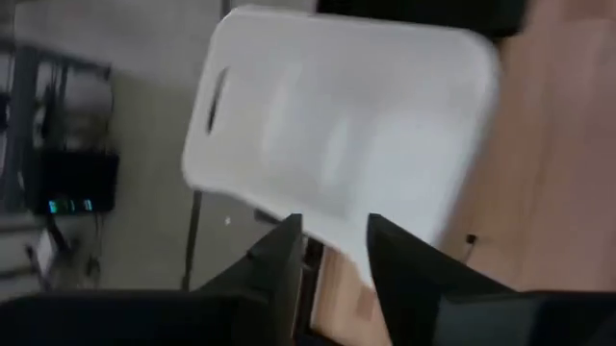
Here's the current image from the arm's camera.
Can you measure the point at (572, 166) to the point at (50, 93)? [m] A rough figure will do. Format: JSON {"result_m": 2.50}
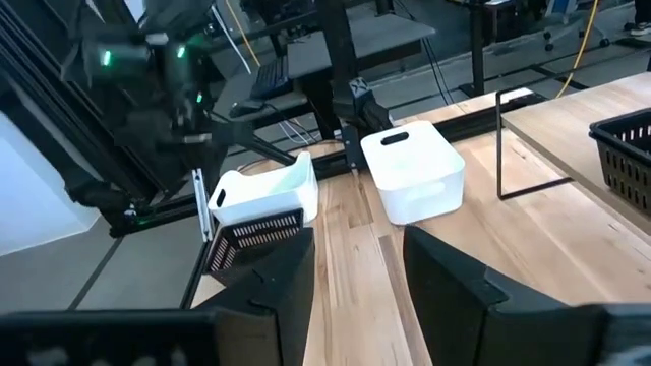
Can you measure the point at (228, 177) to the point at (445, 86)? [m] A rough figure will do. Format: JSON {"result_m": 3.00}
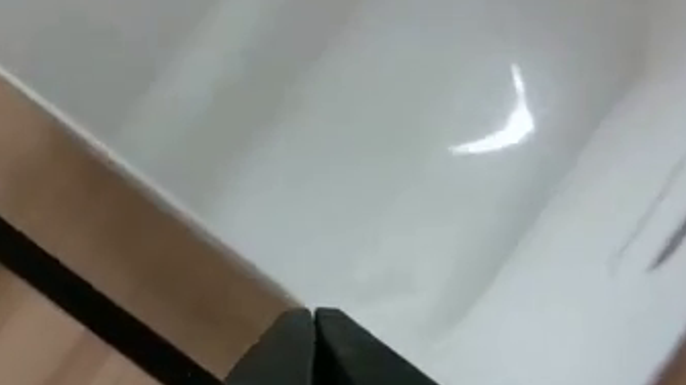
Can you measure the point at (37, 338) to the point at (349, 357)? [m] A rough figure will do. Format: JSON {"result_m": 0.32}
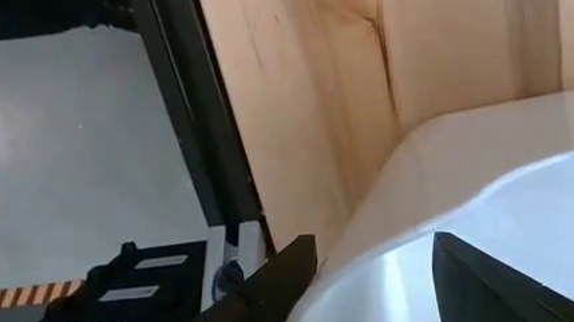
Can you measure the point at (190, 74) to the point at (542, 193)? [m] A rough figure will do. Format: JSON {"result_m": 0.11}
